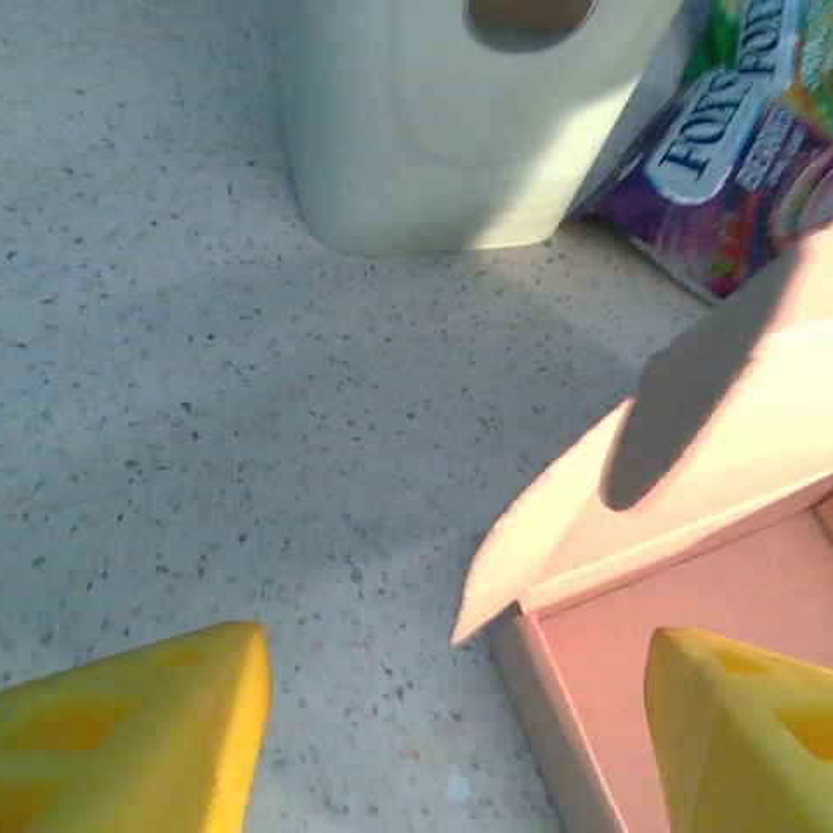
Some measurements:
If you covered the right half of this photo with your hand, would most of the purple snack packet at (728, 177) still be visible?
No.
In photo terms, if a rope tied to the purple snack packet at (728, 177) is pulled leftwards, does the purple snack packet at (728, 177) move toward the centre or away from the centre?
Toward the centre.
